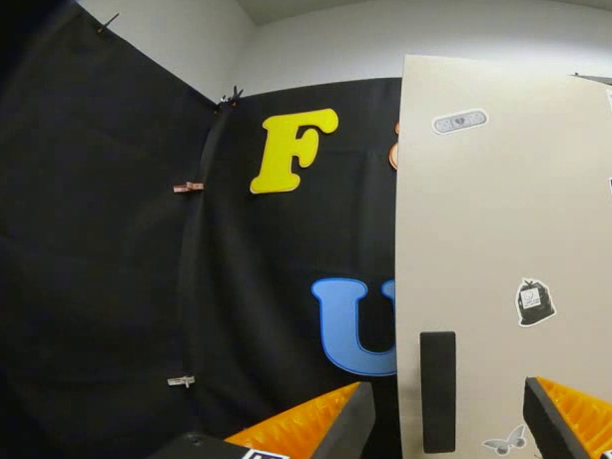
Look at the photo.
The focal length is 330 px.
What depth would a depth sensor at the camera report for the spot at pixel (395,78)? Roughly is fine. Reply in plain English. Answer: The spot at pixel (395,78) appears at a camera distance of 89 cm.
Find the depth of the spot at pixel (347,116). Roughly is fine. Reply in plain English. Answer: The spot at pixel (347,116) sits 91 cm from the camera.
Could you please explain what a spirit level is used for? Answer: A spirit level is used to check whether a surface is perfectly horizontal or vertical.
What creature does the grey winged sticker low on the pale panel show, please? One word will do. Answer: Butterfly
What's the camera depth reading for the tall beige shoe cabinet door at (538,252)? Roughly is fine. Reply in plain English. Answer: Looking through the camera, the tall beige shoe cabinet door at (538,252) is about 24 cm away.
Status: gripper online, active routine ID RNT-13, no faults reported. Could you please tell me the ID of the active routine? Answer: The active routine ID is RNT-13.
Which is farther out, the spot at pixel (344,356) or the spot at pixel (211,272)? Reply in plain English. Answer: For the spot at pixel (344,356) versus the spot at pixel (211,272), the deeper object is the spot at pixel (211,272).
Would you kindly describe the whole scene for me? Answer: A pale beige panel with a dark vertical handle and a few stickers stands on the right, in front of a black cloth backdrop. A yellow letter F and a blue letter U are on the cloth, and another orange shape is mostly hidden behind the panel. Orange and dark gripper fingers reach in from the bottom of the view.
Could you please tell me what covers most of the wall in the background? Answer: Black fabric covers most of the wall, with pale wall showing above it.
